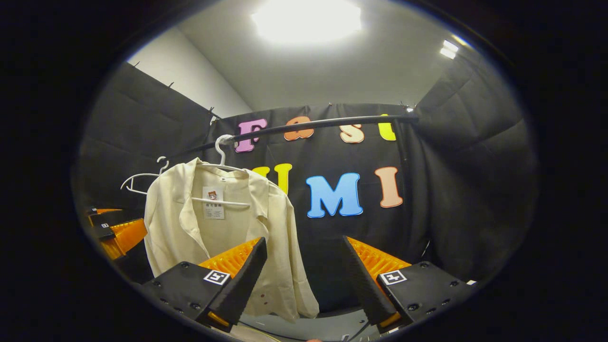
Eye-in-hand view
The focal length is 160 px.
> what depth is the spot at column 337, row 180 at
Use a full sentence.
The spot at column 337, row 180 is at a depth of 0.952 m.
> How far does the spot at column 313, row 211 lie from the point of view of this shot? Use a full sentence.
In this image, the depth of the spot at column 313, row 211 is roughly 0.913 m.
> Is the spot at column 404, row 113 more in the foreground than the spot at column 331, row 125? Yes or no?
no
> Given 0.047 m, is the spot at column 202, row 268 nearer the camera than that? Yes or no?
no
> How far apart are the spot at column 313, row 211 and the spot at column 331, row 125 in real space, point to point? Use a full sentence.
The 3D distance between the spot at column 313, row 211 and the spot at column 331, row 125 comes to 0.720 m.
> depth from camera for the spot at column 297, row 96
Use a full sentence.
The spot at column 297, row 96 is at a depth of 2.559 m.
